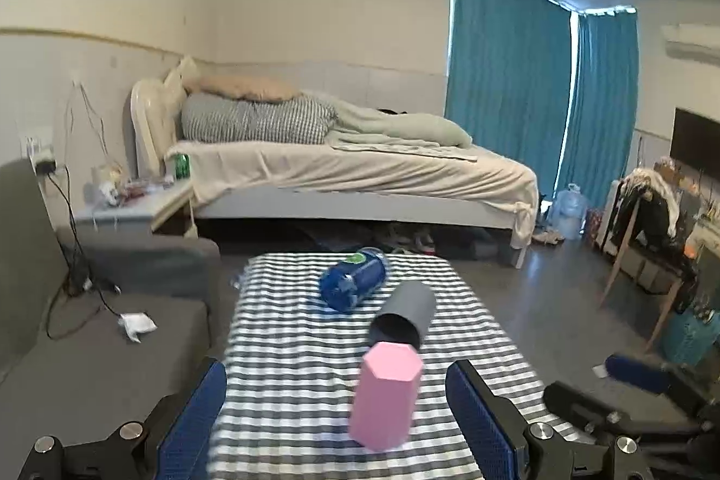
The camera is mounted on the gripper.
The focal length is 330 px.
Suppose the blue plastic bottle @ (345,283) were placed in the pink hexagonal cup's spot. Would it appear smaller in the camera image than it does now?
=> no
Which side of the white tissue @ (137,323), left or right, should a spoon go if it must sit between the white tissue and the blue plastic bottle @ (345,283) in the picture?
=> right
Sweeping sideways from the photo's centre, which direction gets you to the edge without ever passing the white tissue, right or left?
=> right
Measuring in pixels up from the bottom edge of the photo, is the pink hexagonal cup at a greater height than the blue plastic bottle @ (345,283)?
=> no
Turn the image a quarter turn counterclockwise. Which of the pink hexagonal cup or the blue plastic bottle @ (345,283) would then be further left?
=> the blue plastic bottle
